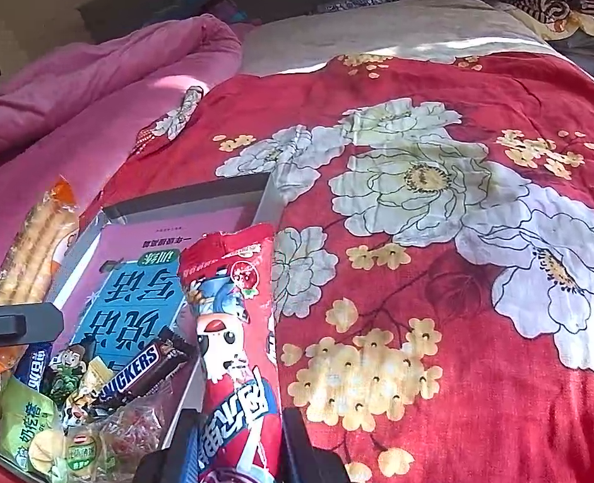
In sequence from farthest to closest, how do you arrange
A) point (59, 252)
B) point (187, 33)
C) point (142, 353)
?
point (187, 33)
point (142, 353)
point (59, 252)

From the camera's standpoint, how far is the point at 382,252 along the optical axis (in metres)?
0.27

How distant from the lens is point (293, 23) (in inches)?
58.51

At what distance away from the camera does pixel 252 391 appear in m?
0.10

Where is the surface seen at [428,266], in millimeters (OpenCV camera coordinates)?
(86, 14, 243)

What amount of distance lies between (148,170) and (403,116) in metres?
0.35

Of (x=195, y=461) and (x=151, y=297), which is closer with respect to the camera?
(x=195, y=461)

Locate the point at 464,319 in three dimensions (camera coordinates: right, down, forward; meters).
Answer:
(0.099, 0.041, 0.208)

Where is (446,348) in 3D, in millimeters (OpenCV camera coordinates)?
(85, 56, 200)

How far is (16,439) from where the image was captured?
198 millimetres

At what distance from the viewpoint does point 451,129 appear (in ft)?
1.25

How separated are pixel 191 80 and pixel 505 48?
65.7 centimetres

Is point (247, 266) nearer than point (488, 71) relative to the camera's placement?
Yes

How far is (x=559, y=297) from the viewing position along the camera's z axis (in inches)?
7.74

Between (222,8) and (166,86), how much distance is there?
1.36 meters

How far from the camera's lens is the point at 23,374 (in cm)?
22.9

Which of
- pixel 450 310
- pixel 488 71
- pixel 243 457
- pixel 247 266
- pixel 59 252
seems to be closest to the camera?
pixel 243 457

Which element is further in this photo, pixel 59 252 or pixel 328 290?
pixel 328 290

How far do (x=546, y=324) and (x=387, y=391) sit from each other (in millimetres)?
105

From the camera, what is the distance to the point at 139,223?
41.2cm

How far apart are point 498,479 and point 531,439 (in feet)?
0.09

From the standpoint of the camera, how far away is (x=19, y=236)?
0.15 metres

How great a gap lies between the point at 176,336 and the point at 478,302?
20.0cm
